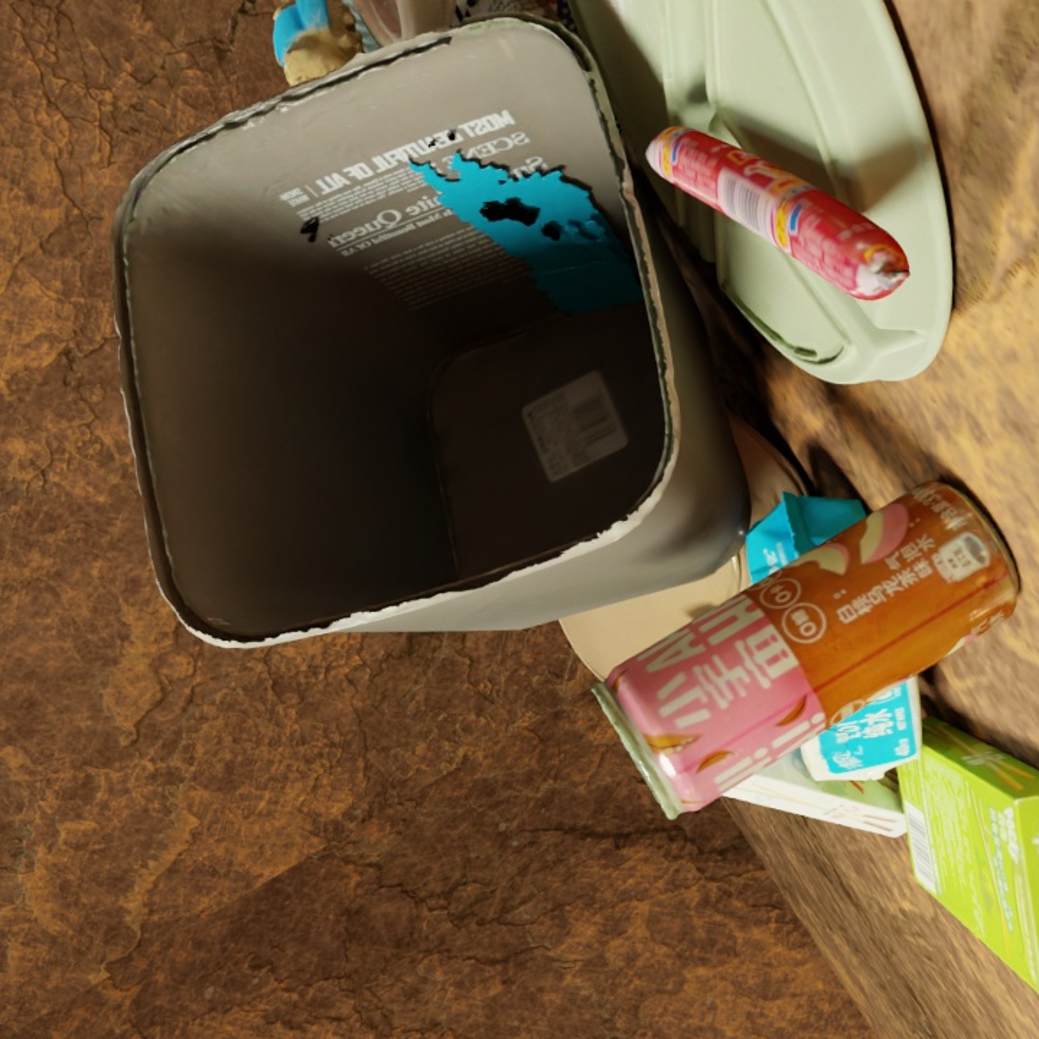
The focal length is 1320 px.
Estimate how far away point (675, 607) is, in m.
0.68
